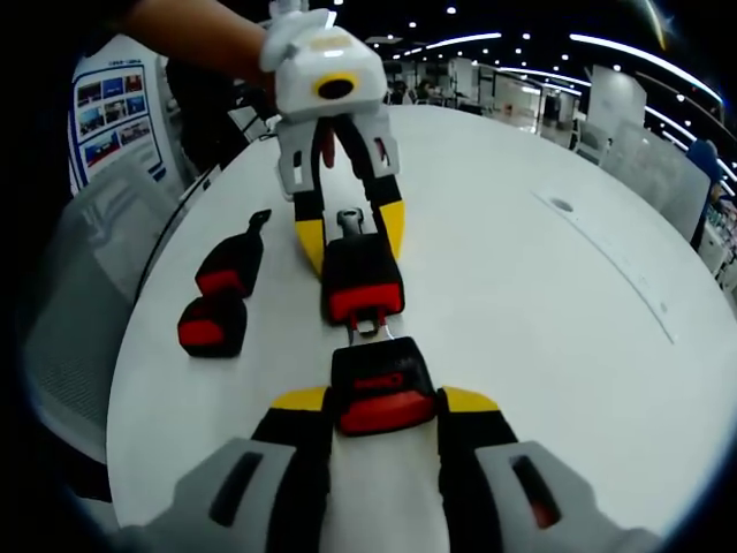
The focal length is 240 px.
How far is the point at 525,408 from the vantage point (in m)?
0.111

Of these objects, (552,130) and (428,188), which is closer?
(428,188)

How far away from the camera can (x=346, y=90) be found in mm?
114

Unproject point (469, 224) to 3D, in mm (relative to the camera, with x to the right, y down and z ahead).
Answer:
(98, -63, 242)

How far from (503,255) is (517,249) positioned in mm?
22

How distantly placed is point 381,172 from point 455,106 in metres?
6.199

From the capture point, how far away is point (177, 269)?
225mm

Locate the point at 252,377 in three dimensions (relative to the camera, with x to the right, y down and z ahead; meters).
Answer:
(-0.082, 0.062, 0.136)

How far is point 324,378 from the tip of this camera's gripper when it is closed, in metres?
0.038

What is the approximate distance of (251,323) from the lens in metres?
0.168

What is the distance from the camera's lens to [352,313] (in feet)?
0.498

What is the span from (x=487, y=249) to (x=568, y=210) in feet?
0.686

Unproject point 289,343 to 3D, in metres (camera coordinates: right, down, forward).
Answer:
(-0.060, 0.042, 0.154)

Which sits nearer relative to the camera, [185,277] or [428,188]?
[185,277]

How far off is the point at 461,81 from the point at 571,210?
631.6cm

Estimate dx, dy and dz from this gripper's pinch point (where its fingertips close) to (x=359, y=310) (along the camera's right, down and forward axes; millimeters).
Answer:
(-15, -44, 26)

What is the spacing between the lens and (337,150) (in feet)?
1.576

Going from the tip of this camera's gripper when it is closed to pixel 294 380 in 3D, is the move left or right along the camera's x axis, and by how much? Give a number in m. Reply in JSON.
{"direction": "left", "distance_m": 0.055}

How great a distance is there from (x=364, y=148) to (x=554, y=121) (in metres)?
6.156

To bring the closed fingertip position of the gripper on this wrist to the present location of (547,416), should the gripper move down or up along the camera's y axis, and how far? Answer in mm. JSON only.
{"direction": "down", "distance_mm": 19}

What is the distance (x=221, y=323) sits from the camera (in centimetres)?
13.2

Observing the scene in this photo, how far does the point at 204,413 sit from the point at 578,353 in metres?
0.267

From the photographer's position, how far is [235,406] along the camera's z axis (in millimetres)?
121

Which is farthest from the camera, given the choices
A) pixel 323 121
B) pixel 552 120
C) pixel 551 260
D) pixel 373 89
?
pixel 552 120

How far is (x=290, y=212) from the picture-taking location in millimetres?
284

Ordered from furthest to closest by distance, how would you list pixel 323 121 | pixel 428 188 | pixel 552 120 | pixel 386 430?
pixel 552 120 > pixel 428 188 > pixel 323 121 > pixel 386 430

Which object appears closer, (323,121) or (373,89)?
(373,89)
